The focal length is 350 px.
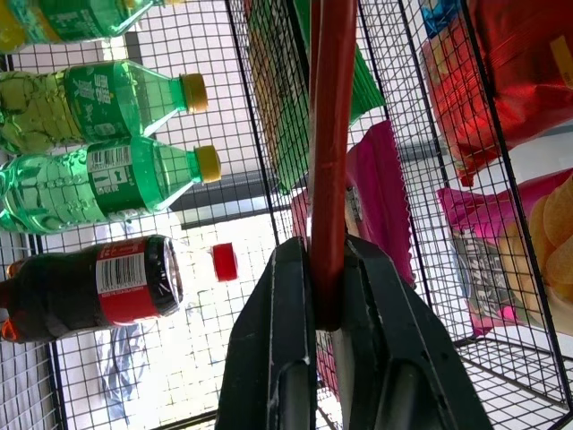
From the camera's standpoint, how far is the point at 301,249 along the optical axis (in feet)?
0.28

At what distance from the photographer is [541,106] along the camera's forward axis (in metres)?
0.22

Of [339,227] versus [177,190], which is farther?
[177,190]

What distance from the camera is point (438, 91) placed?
11.88 inches

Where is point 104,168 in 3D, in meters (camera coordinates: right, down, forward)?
(-0.120, -0.030, 0.236)

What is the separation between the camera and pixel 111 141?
0.821 ft

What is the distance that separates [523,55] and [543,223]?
0.11 m

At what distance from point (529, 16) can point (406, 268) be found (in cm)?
18.7

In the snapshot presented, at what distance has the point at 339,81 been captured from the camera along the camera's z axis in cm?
7.0

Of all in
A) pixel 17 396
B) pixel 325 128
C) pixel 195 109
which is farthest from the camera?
pixel 195 109

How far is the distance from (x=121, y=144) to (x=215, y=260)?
0.345 ft

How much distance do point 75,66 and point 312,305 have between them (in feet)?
0.89

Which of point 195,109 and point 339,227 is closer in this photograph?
point 339,227

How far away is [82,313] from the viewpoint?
0.708 ft

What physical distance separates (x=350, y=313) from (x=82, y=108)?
0.25 meters

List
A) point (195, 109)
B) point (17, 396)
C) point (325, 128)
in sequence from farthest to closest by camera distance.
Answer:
point (195, 109) > point (17, 396) > point (325, 128)

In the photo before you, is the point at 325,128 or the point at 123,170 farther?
the point at 123,170

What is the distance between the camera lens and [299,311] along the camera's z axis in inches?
2.58

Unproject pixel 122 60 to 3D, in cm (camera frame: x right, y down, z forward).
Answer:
(-12.2, -11.6, 26.5)

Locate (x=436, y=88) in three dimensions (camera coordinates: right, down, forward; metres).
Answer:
(0.133, -0.109, 0.304)

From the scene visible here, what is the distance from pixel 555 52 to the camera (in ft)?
0.65

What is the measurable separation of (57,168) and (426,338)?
25.6 cm

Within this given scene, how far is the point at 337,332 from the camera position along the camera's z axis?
7.5cm
